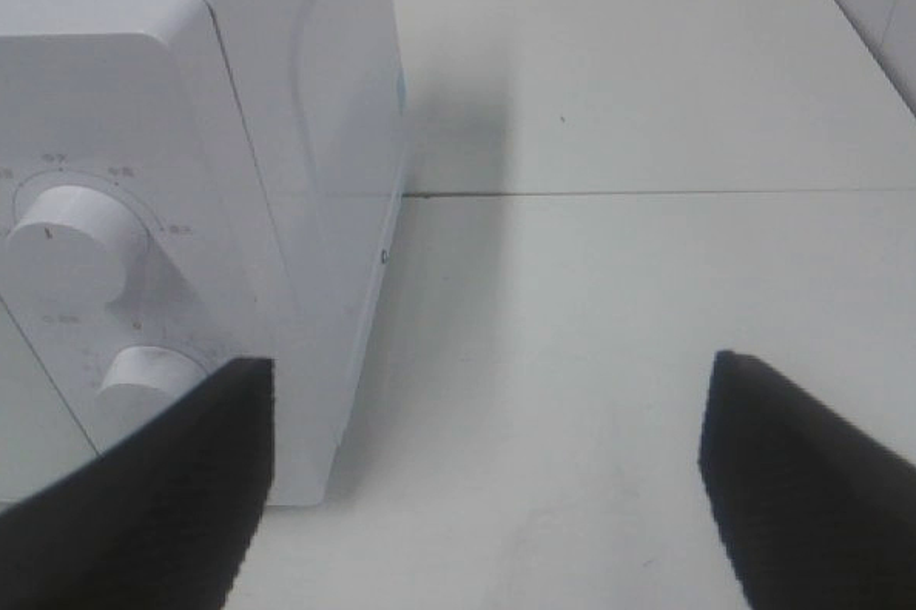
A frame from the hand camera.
the dials at (x=65, y=241) horizontal side vs hand: left
the dials at (x=65, y=241) ahead of fingertips along the gripper's pointing direction: 120 mm
